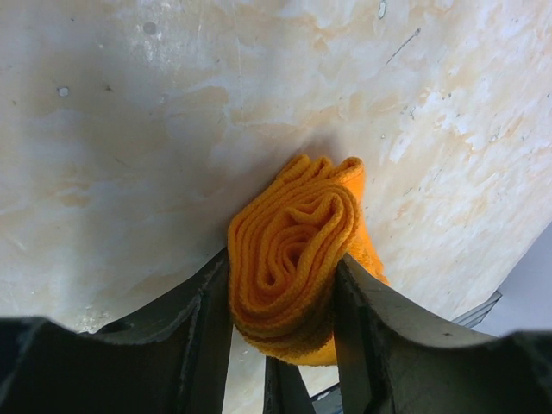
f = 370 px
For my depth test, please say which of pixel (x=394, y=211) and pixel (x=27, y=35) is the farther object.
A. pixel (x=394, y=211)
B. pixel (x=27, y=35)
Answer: A
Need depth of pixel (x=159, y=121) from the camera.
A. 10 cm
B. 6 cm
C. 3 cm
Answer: A
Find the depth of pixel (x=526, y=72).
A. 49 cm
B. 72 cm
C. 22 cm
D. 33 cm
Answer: C
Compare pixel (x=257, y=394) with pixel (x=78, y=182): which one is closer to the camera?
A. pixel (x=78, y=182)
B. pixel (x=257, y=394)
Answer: A
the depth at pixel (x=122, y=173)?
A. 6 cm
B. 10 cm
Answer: B
